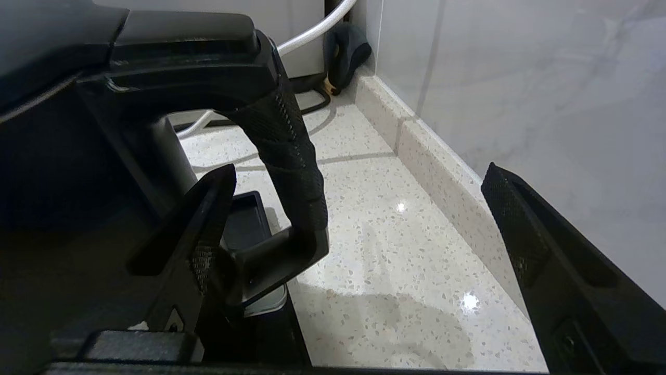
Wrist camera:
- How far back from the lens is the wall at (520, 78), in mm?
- Looks like 209 mm.
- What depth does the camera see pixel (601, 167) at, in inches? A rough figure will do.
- The depth is 7 in.
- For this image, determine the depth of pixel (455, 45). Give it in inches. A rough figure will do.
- 10 in, roughly.
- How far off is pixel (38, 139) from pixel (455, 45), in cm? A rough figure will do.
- Roughly 26 cm.
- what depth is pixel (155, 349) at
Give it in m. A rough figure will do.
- Depth: 0.06 m.
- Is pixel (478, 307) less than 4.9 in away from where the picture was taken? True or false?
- false
